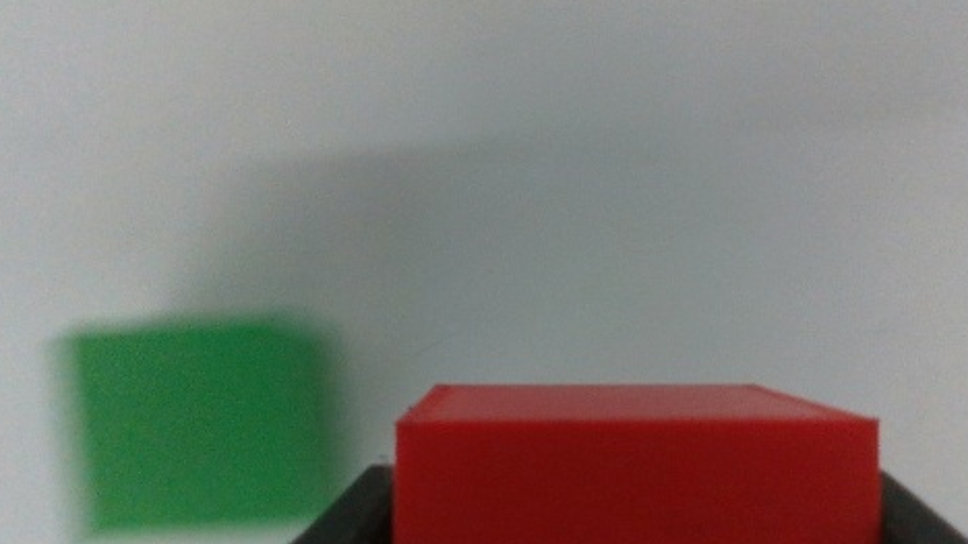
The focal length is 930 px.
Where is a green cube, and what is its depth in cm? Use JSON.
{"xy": [201, 396], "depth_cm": 20.4}
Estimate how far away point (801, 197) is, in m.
0.26
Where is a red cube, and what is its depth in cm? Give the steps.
Location: (638, 522)
Edges: (394, 526), (878, 526)
Apparent span = 878 - 394 = 484 px
True span ≈ 5.2 cm
Depth = focal length · true span / apparent span = 930 · 5.2 / 484 = 10.0 cm
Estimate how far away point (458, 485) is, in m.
0.10
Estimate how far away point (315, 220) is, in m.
0.26
